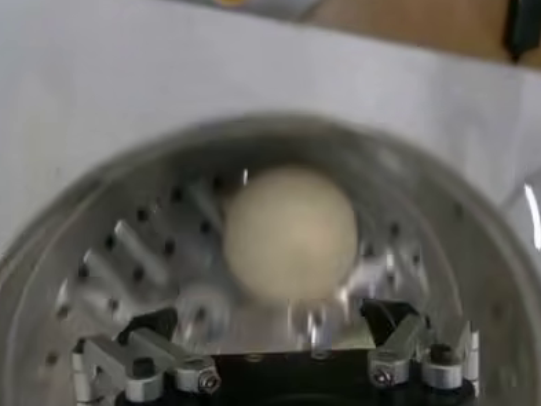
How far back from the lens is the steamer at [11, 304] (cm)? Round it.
22
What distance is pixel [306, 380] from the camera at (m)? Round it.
0.15
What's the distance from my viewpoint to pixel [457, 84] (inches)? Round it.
18
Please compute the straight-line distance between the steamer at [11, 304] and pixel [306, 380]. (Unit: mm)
161
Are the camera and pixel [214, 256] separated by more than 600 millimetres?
Nope
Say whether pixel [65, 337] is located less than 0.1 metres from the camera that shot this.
Nope
